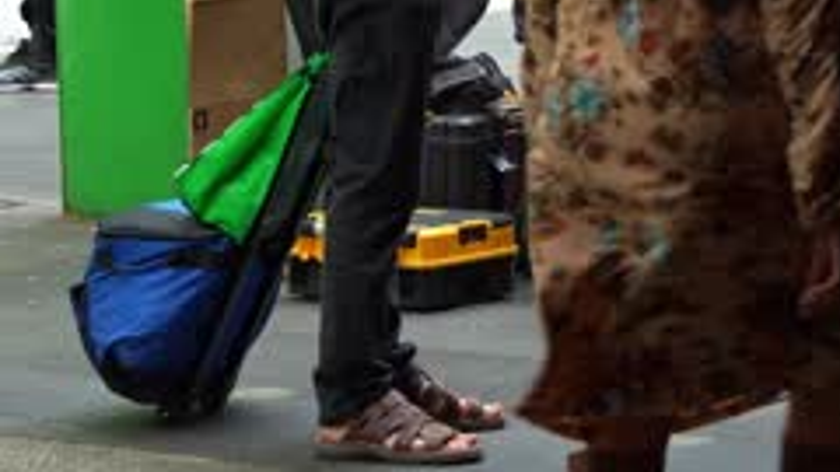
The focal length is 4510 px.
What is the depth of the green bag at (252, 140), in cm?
874.4
